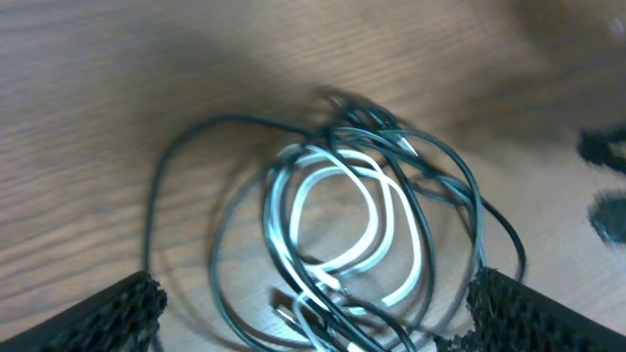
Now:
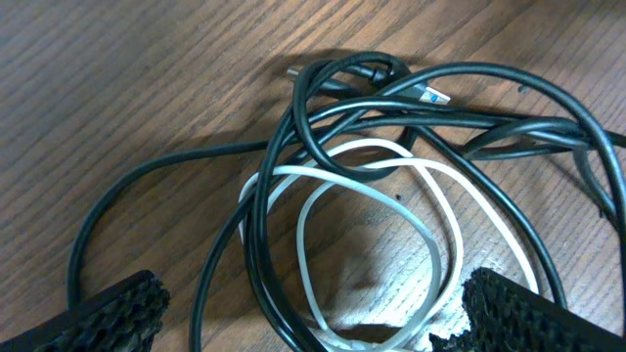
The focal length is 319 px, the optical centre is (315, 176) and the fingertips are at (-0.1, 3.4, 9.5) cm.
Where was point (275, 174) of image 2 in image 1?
[308, 149]
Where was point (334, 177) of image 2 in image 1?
[338, 163]
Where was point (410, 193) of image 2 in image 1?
[373, 195]
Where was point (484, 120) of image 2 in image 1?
[426, 168]
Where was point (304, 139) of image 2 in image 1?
[330, 137]
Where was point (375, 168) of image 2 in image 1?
[359, 170]
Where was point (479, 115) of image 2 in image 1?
[425, 165]
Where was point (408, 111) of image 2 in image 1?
[388, 147]
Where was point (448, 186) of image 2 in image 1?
[395, 200]
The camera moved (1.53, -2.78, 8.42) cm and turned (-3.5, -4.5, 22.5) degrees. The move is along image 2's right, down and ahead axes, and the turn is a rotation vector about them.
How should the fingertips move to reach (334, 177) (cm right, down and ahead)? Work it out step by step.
Same point in image 1: (338, 163)
Lens distortion: small
Without the rotation = (338, 163) rotated by (3.5, 4.5, -22.5) degrees = (352, 131)
Shift in y = 131 - 177 = -46 px
Pixels from centre = 131 - 176 = -45 px
Depth = (focal length × move down - pixels from centre × move ahead) / shift = (319 × (-2.78) - (-45) × 8.42) / (-46) = (-886.82 - (-378.9)) / (-46) = -507.92 / (-46) = 11.0 cm
Right of the camera = (x - centre x) × depth / focal length = (334 - 315) × 11.0 / 319 = 0.7 cm
Down from the camera = (y - centre y) × depth / focal length = (177 - 176) × 11.0 / 319 = 0.0 cm
Offset = (right, down, depth) - fingertips = (0.7, 0.0, 11.0) - (-0.1, 3.4, 9.5) = (0.8, -3.4, 1.5) cm
Between the fingers? no
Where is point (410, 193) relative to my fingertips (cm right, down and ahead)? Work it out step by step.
Same point in image 1: (373, 195)
Lens distortion: small
Without the rotation = (373, 195) rotated by (3.5, 4.5, -22.5) degrees = (398, 147)
Shift in y = 147 - 193 = -46 px
Pixels from centre = 147 - 176 = -29 px
Depth = (focal length × move down - pixels from centre × move ahead) / shift = (319 × (-2.78) - (-29) × 8.42) / (-46) = (-886.82 - (-244.18)) / (-46) = -642.64 / (-46) = 14.0 cm
Right of the camera = (x - centre x) × depth / focal length = (410 - 315) × 14.0 / 319 = 4.2 cm
Down from the camera = (y - centre y) × depth / focal length = (193 - 176) × 14.0 / 319 = 0.7 cm
Offset = (right, down, depth) - fingertips = (4.2, 0.7, 14.0) - (-0.1, 3.4, 9.5) = (4.3, -2.7, 4.5) cm
Between the fingers? no
